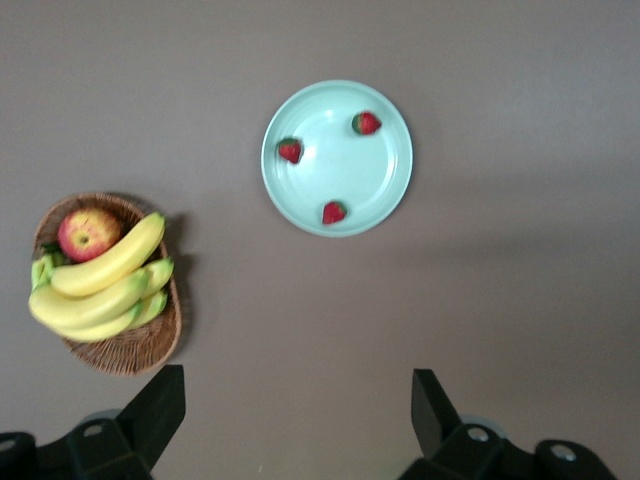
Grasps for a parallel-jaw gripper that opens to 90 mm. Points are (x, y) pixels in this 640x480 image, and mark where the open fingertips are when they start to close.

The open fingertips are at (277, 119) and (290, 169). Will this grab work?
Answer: No

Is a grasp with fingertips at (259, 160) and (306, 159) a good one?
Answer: Yes

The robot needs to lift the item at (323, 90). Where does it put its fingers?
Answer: [[325, 240], [332, 192]]

